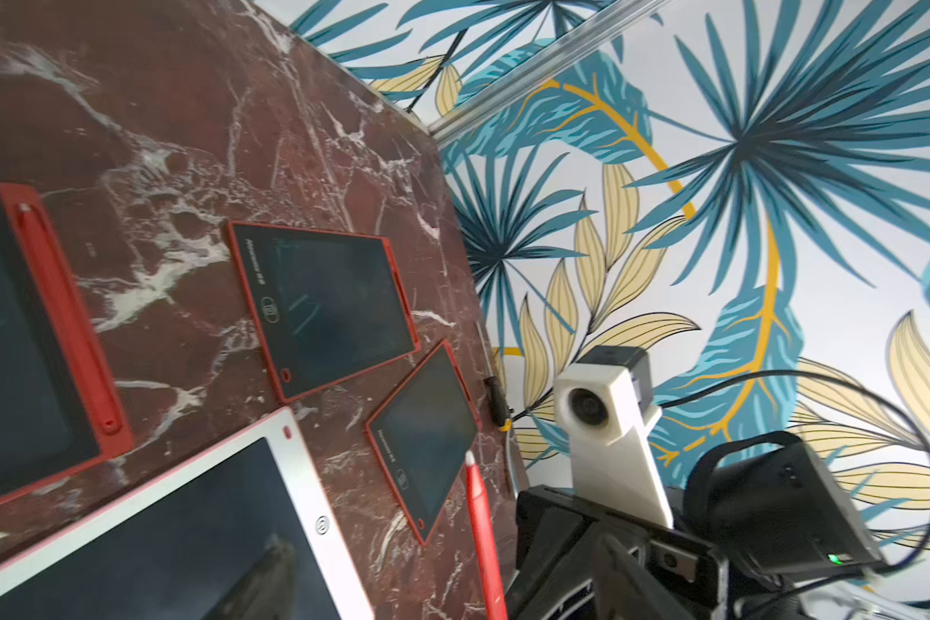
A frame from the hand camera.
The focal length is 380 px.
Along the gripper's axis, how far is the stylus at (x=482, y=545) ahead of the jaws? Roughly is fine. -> 26 mm
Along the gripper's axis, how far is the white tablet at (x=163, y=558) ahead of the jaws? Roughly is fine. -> 76 mm
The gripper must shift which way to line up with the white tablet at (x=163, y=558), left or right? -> Left
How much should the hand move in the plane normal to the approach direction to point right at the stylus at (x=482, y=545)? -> 14 mm right, 33 mm down
